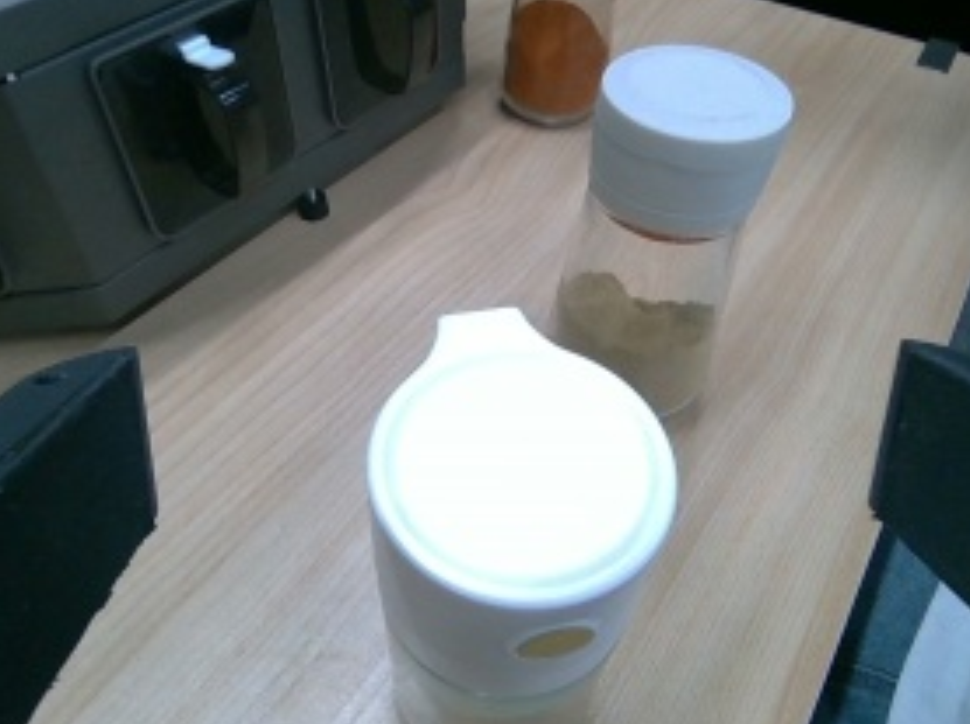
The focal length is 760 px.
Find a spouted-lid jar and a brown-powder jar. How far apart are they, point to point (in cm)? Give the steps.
Spouted-lid jar: at (520, 557), depth: about 15.0 cm
Brown-powder jar: at (660, 222), depth: about 24.8 cm
Gap across the image: about 9.8 cm
Depth gap = 24.8 - 15.0 = 9.8 cm
Total distance = sqrt(gap across the image^2 + depth gap^2) = sqrt(9.8^2 + 9.8^2) = 13.9 cm
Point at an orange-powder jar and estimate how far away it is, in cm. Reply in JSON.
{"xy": [562, 12], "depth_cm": 42.4}
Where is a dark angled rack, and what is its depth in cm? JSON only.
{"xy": [8, 99], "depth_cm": 26.2}
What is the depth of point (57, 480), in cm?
7.2
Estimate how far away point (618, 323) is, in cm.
27.9
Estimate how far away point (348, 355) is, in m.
0.350
